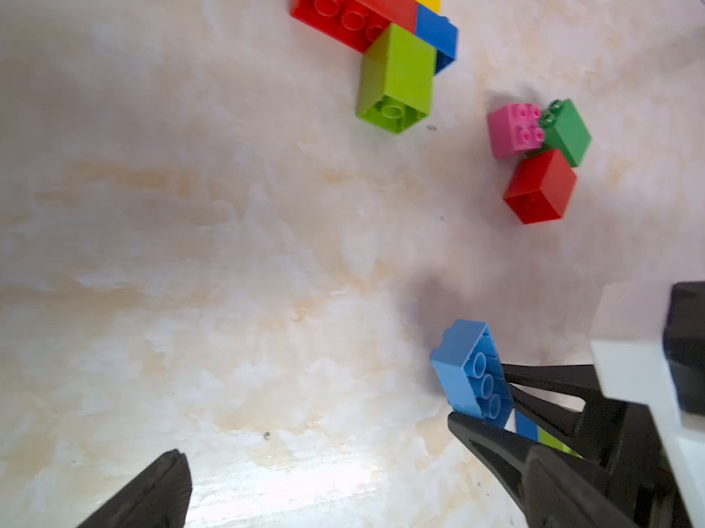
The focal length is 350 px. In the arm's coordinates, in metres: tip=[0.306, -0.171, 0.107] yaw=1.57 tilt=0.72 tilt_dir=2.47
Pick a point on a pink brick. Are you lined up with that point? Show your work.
Pink brick: pixel (516, 132)
Going straight down, the gripper lands at: (261, 391)
Error right in the image ≈ 0.178 m
Error up in the image ≈ 0.155 m
Image right, in the arm's axes = (cos(yaw), sin(yaw)) = (cos(1.57), sin(1.57)) = (0.001, 1.000)
Image up, in the arm's axes = (-sin(yaw), cos(yaw)) = (-1.000, 0.001)
Move = error right * image right + error up * image up = 0.178 * (0.001, 1.000) + 0.155 * (-1.000, 0.001) = (-0.155, 0.178) m
Goal = tip + move = (0.306, -0.171) + (-0.155, 0.178) = (0.151, 0.007) m
Distance to move = sqrt((-0.155)^2 + 0.178^2) = 0.236 m
Lined up (within 0.02 m)? 0.236 >= 0.02, so no
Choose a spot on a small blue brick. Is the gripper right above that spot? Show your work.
Small blue brick: pixel (436, 30)
Going straight down, the gripper lands at: (261, 391)
Error right in the image ≈ 0.090 m
Error up in the image ≈ 0.187 m
Image right, in the arm's axes = (cos(yaw), sin(yaw)) = (cos(1.57), sin(1.57)) = (0.001, 1.000)
Image up, in the arm's axes = (-sin(yaw), cos(yaw)) = (-1.000, 0.001)
Move = error right * image right + error up * image up = 0.090 * (0.001, 1.000) + 0.187 * (-1.000, 0.001) = (-0.187, 0.090) m
Goal = tip + move = (0.306, -0.171) + (-0.187, 0.090) = (0.119, -0.081) m
Distance to move = sqrt((-0.187)^2 + 0.090^2) = 0.208 m
Lined up (within 0.02 m)? 0.208 >= 0.02, so no
